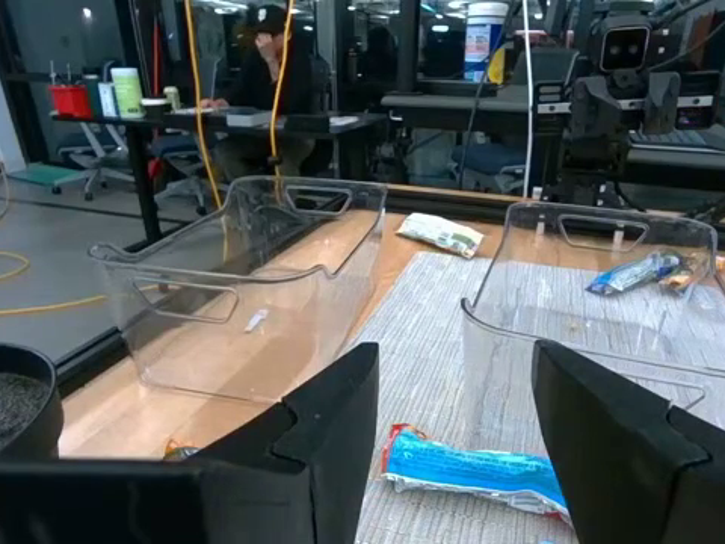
The point at column 425, row 488 and the point at column 41, row 186: distance in centimeters? Roughly is fine. approx. 441 cm
Find the distance between the point at column 82, row 355 and the point at column 357, row 55. Give it in centimeters. Roughly is fine. approx. 281 cm
Ranking the point at column 697, row 442 and the point at column 82, row 355 by distance from the camera, which comes out farther? the point at column 82, row 355
Distance of the point at column 425, row 488 from the lens in centimeters? Roughly is fine. approx. 27 cm
Camera distance of the point at column 111, row 173 in centimeters? Roughly is fine. approx. 361 cm
The point at column 681, row 420 and the point at column 41, row 186: which is further from the camera? the point at column 41, row 186
